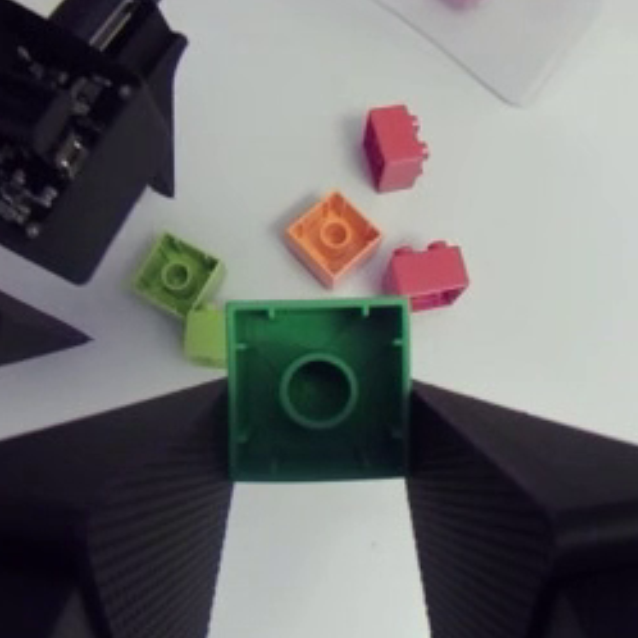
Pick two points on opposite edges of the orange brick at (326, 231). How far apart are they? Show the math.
True span ≈ 3.2 cm
Edge pixels: (308, 213), (356, 262)
Span in pixels = √((356 − 308)² + (262 − 213)²) = 69 px
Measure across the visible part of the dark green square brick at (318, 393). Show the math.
True span ≈ 3.3 cm
Edge pixels: (317, 302), (320, 481)
Span in pixels = √((320 − 317)² + (481 − 302)²) = 179 px
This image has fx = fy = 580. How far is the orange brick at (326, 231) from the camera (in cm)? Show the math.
Depth = focal length × true span ÷ span in pixels = 580 × 3.2 ÷ 69 = 26.9 cm
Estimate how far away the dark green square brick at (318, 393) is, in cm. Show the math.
Depth = focal length × true span ÷ span in pixels = 580 × 3.3 ÷ 179 = 10.7 cm
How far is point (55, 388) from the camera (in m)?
0.251
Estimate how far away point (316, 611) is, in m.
0.220
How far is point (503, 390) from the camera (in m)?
0.261
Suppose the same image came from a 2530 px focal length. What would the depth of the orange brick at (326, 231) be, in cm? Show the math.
Depth = focal length × true span ÷ span in pixels = 2530 × 3.2 ÷ 69 = 117.3 cm
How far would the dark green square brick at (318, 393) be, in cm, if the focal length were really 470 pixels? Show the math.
Depth = focal length × true span ÷ span in pixels = 470 × 3.3 ÷ 179 = 8.7 cm
